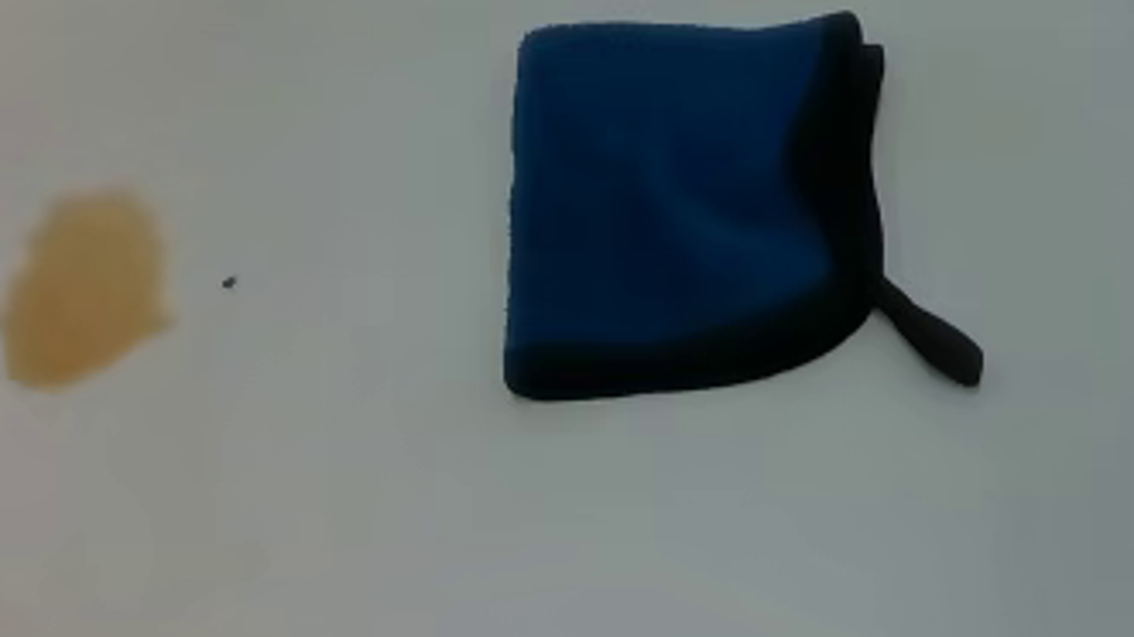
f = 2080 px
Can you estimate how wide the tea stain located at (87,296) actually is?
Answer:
0.046m.
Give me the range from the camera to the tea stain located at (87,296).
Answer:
0.603m.
